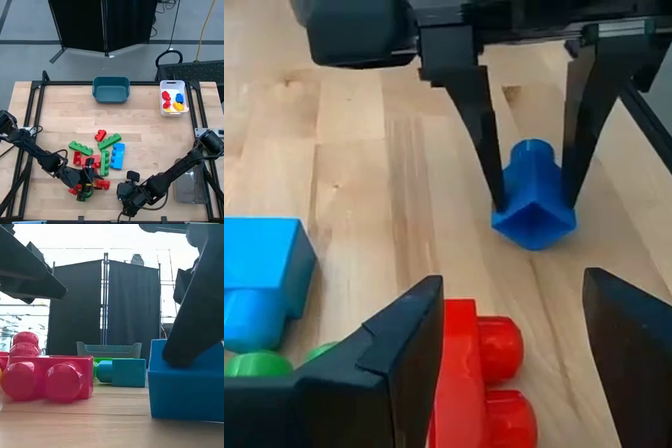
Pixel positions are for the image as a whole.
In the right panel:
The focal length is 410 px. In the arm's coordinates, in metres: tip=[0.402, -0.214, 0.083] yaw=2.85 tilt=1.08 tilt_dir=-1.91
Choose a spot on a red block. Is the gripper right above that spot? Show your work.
Red block: pixel (482, 365)
Going straight down, the gripper lands at: (484, 371)
Error right in the image ≈ 0.000 m
Error up in the image ≈ 0.006 m
Image right, in the arm's axes = (cos(yaw), sin(yaw)) = (cos(2.85), sin(2.85)) = (-0.958, 0.287)
Image up, in the arm's axes = (-sin(yaw), cos(yaw)) = (-0.287, -0.958)
Move = error right × image right + error up × image up = 0.000 × (-0.958, 0.287) + 0.006 × (-0.287, -0.958) = (-0.002, -0.006) m
Goal = tip + move = (0.402, -0.214) + (-0.002, -0.006) = (0.400, -0.220) m
Length of the move = √((-0.002)² + (-0.006)²) = 0.006 m
Lined up (within 0.02 m)? 0.006 < 0.02, so yes
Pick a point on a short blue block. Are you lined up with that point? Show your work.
Short blue block: pixel (534, 198)
Going straight down, the gripper lands at: (484, 371)
Error right in the image ≈ 0.027 m
Error up in the image ≈ 0.084 m
Image right, in the arm's axes = (cos(yaw), sin(yaw)) = (cos(2.85), sin(2.85)) = (-0.958, 0.287)
Image up, in the arm's axes = (-sin(yaw), cos(yaw)) = (-0.287, -0.958)
Move = error right × image right + error up × image up = 0.027 × (-0.958, 0.287) + 0.084 × (-0.287, -0.958) = (-0.050, -0.073) m
Goal = tip + move = (0.402, -0.214) + (-0.050, -0.073) = (0.352, -0.287) m
Length of the move = √((-0.050)² + (-0.073)²) = 0.088 m
Lined up (within 0.02 m)? 0.088 ≥ 0.02, so no
